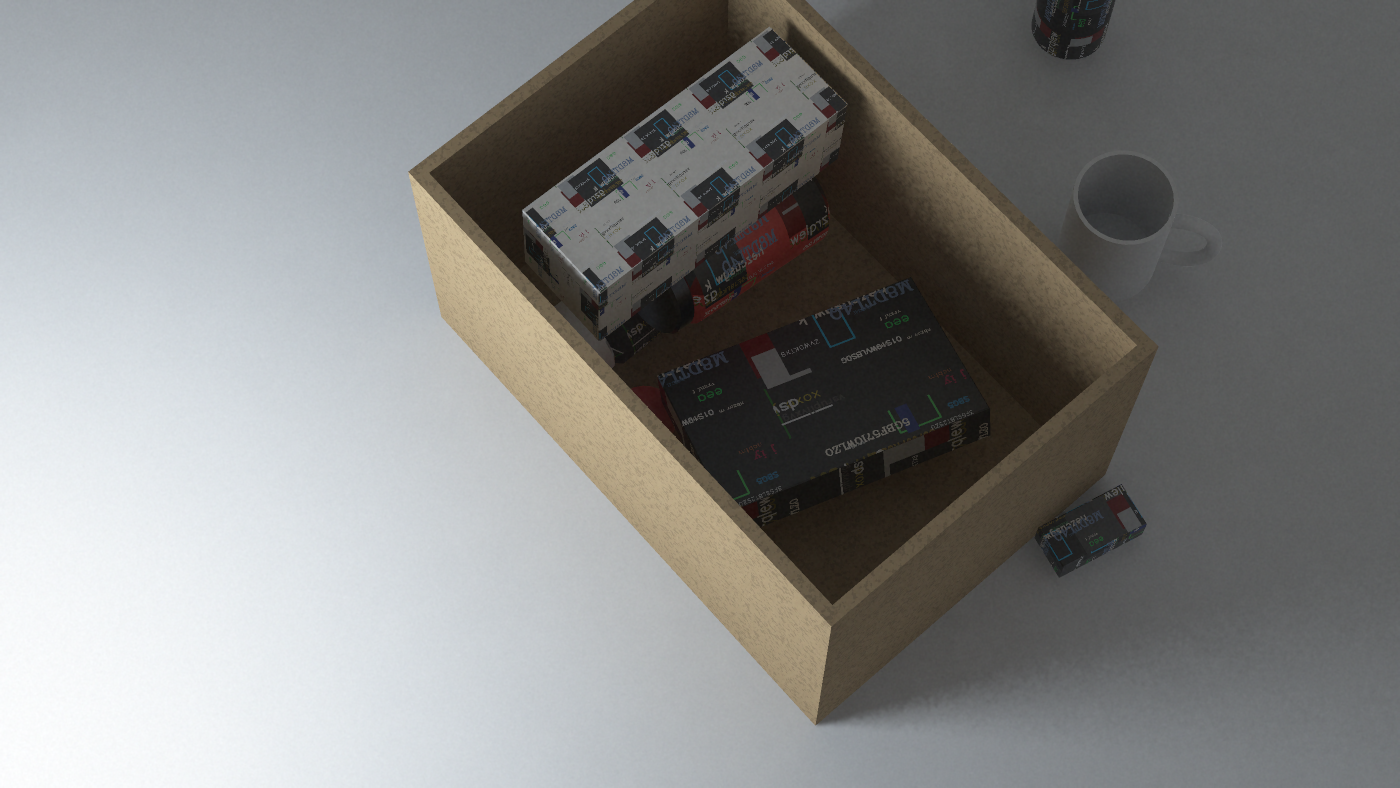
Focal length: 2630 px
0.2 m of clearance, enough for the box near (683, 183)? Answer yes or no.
Yes.

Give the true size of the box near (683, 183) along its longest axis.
The actual length of the box near (683, 183) is close to 0.21 m.

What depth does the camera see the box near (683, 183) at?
The scene depth at the box near (683, 183) is 1.60 m.

